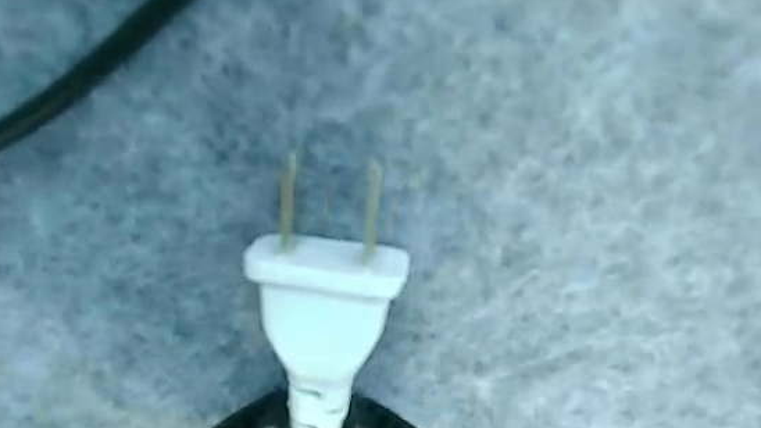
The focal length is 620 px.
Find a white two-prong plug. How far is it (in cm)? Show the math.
Position in the image: (329, 291)
Edges: (245, 274), (383, 329)
Span in pixels = sqrt((383 - 245)^2 + (329 - 274)^2) = 149 px
Real span: about 2.2 cm
Depth = focal length * real span / span in pixels = 620 * 2.2 / 149 = 9.2 cm
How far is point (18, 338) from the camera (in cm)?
11.0
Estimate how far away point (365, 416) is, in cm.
10.9
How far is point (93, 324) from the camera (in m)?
0.11
